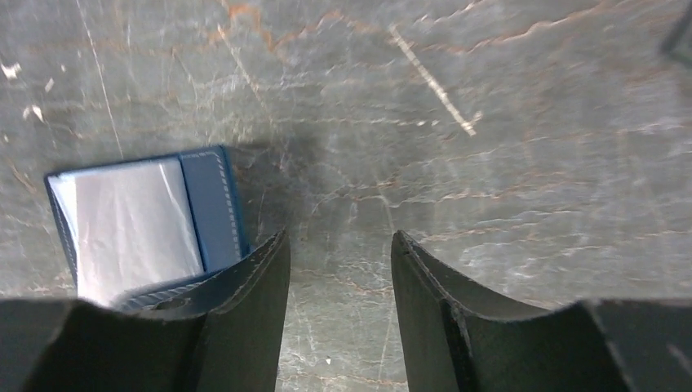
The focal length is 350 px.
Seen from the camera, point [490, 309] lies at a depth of 6.8 centimetres.
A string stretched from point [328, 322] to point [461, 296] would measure 14.6 centimetres.
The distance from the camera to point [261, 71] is 18.5 centimetres.
